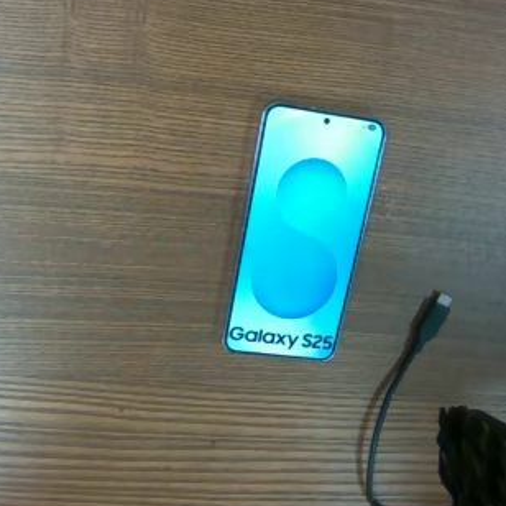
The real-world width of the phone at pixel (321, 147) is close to 0.07 m.
